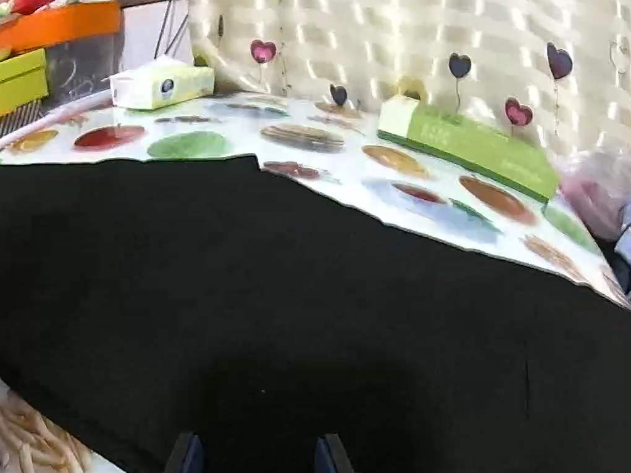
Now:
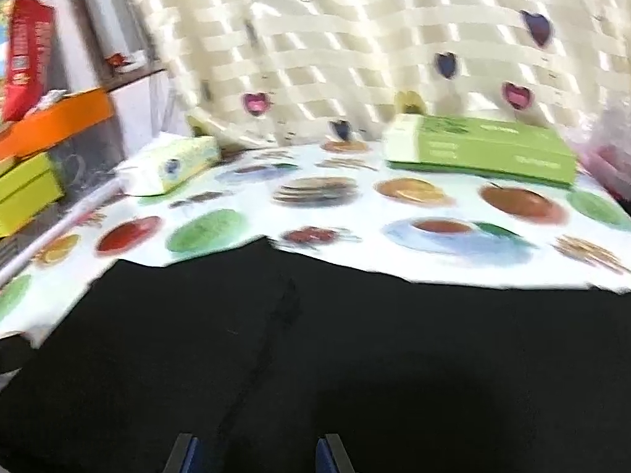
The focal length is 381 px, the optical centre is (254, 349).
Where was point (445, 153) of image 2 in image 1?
[436, 137]
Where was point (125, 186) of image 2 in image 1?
[115, 96]
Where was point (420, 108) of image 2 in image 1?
[421, 96]
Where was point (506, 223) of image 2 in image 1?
[480, 209]
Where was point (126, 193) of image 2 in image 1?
[113, 104]
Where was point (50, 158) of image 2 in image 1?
[46, 56]
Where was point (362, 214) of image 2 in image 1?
[345, 165]
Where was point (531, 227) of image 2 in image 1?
[502, 218]
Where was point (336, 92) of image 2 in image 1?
[345, 60]
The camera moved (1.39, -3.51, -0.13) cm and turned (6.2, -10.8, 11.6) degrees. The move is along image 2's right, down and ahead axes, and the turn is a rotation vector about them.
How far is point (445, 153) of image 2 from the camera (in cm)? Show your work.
Same point in image 1: (436, 137)
Lens distortion: too large to triangulate
Depth ~ 35.1 cm
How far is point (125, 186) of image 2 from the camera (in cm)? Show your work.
Same point in image 1: (115, 96)
Lens distortion: too large to triangulate
Depth ~ 53.5 cm
